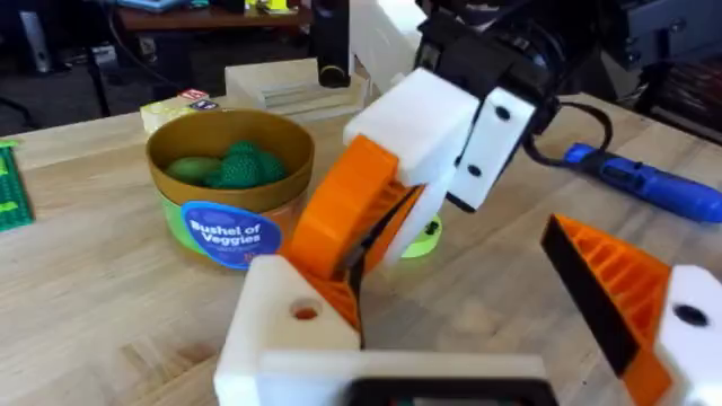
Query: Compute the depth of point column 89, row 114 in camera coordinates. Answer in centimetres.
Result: In this image, the depth of point column 89, row 114 is roughly 208.5 cm.
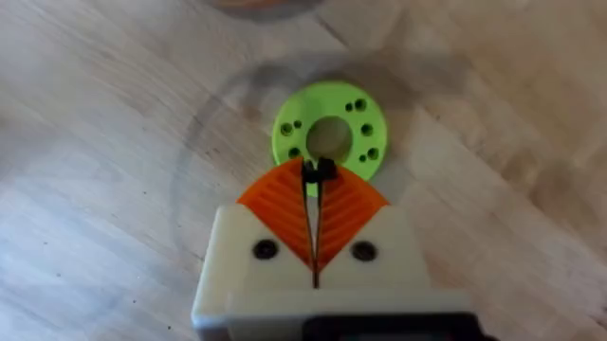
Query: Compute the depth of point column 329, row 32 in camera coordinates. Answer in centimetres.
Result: In this image, the depth of point column 329, row 32 is roughly 26.2 cm.
